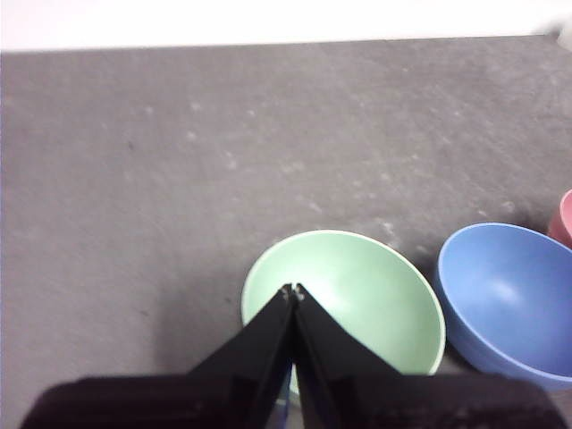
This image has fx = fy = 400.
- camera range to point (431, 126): 64 centimeters
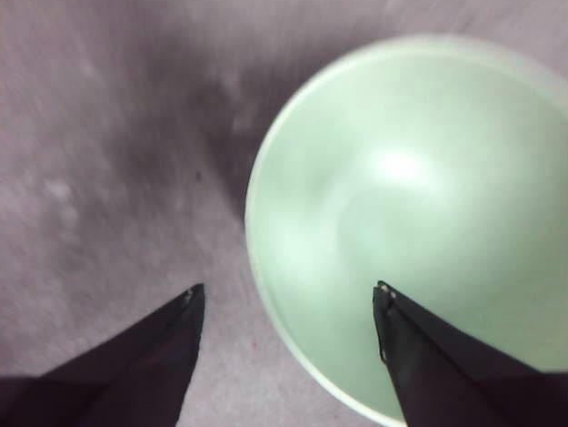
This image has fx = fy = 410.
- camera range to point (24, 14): 27 centimeters
